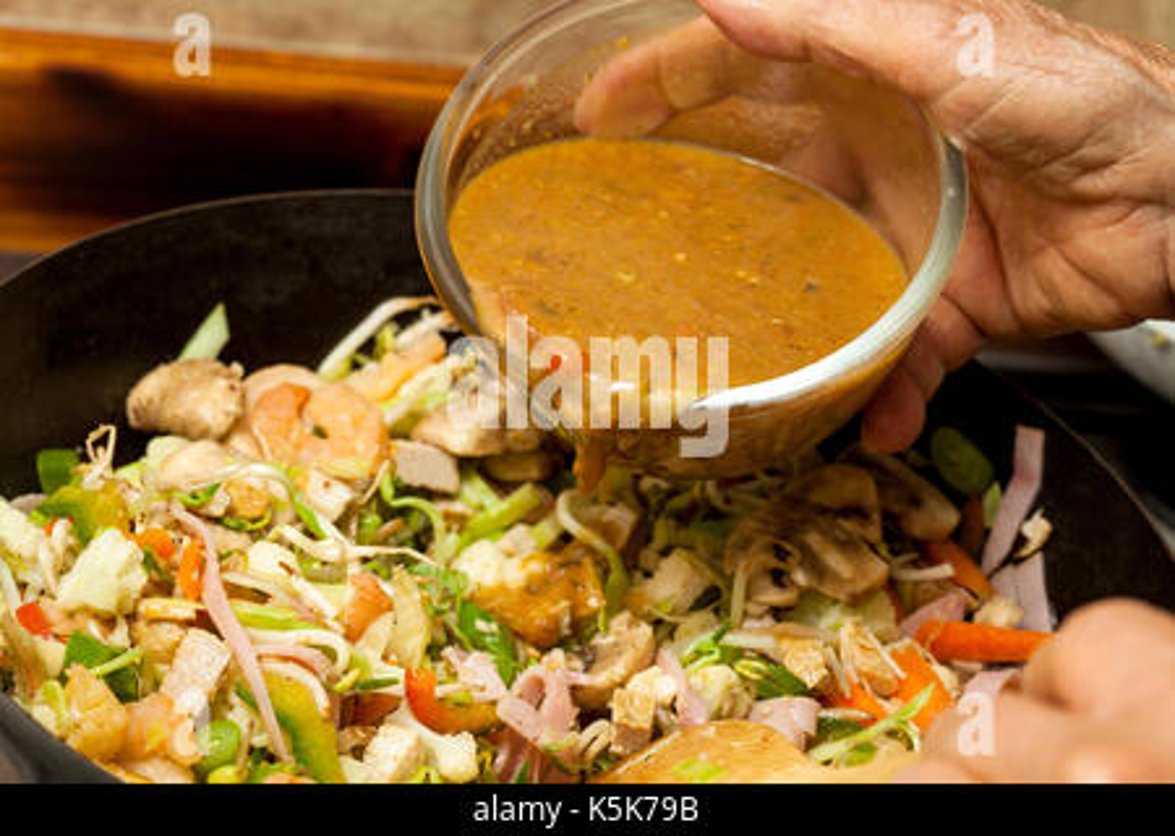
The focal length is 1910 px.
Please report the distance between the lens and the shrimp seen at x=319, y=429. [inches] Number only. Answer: 20.4
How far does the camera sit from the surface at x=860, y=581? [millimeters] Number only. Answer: 495
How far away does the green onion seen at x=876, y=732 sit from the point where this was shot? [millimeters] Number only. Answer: 469
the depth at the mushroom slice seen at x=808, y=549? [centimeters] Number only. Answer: 50.1
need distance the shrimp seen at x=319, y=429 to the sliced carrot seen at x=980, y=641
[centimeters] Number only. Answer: 18.5
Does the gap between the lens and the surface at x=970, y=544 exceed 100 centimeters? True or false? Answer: false
